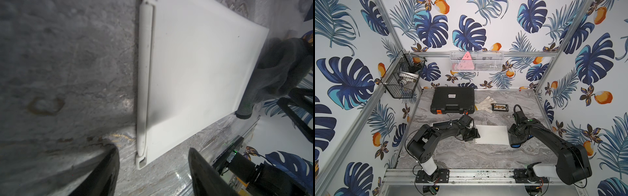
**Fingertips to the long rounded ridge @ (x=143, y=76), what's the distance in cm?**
Around 6.5 centimeters to the long rounded ridge @ (x=143, y=76).

